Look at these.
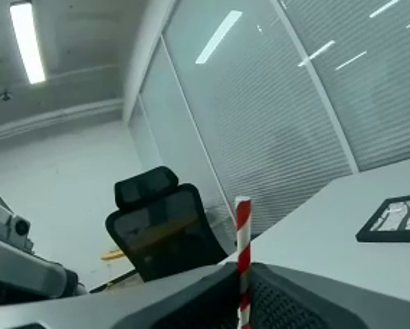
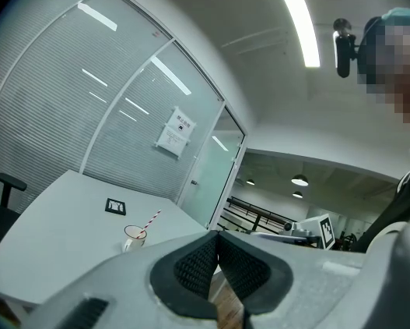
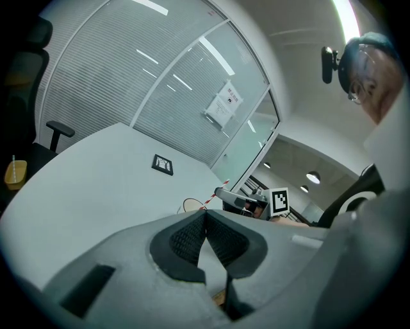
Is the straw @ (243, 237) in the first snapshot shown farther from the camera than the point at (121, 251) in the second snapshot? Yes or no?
No.

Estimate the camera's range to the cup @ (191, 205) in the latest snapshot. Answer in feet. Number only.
0.8

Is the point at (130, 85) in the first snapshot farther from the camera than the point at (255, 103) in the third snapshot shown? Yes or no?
Yes.

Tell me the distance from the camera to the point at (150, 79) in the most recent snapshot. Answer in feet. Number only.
1.9

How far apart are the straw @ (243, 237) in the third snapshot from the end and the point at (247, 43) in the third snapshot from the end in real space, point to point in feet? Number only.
4.0

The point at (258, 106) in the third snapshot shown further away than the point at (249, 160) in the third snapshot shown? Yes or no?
No.

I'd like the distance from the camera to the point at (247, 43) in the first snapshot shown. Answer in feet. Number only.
3.5

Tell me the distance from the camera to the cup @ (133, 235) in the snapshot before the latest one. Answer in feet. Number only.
1.1

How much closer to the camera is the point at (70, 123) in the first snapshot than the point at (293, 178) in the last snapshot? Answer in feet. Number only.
2.9

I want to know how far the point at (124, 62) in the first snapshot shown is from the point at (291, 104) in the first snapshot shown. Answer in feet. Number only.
8.8

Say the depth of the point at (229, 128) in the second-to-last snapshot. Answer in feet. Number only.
6.9

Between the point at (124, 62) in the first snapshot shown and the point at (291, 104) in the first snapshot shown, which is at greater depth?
point at (124, 62) in the first snapshot shown

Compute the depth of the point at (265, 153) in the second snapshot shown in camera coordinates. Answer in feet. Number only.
7.4

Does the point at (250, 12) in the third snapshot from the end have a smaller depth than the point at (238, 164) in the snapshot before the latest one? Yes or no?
Yes.

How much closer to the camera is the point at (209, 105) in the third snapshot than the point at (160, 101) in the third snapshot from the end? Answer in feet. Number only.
4.3

